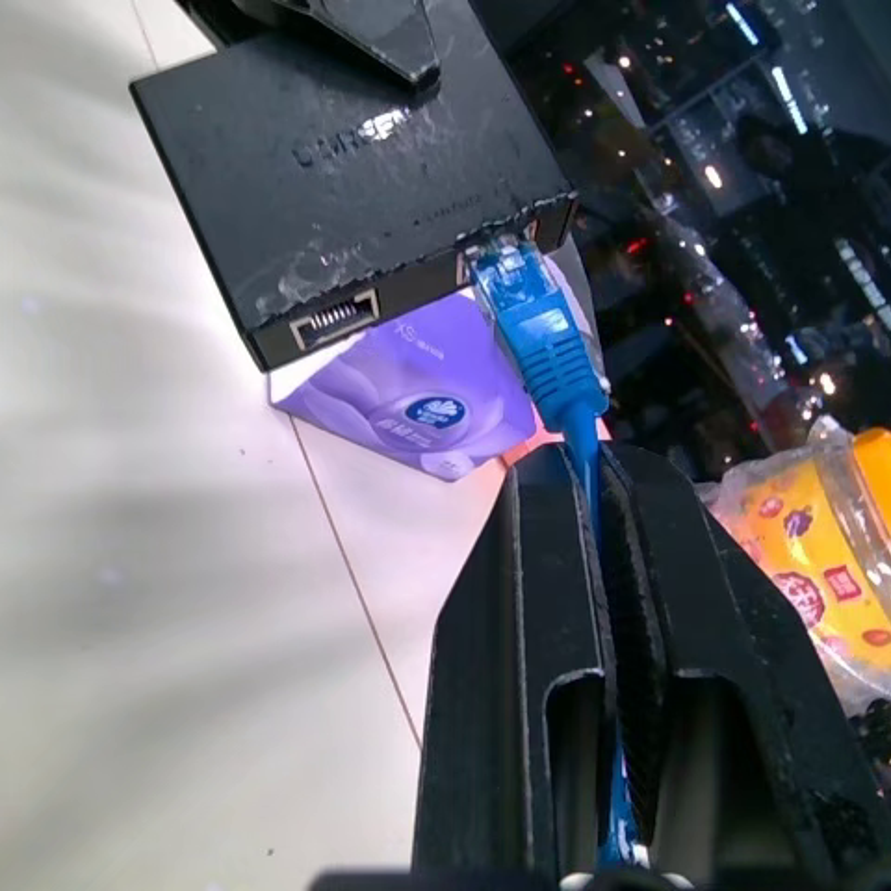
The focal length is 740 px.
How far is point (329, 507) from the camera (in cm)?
31.3
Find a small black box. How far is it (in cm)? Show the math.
Pixel: (335, 190)
Opposite edges: (310, 43), (421, 303)
Size in pixels = sqrt((421 - 310)^2 + (303 - 43)^2) = 283 px
Real size: about 4.6 cm
Distance from the camera = focal length * real size / size in pixels = 740 * 4.6 / 283 = 12.0 cm
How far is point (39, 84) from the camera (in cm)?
29.4
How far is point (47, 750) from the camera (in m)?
0.177
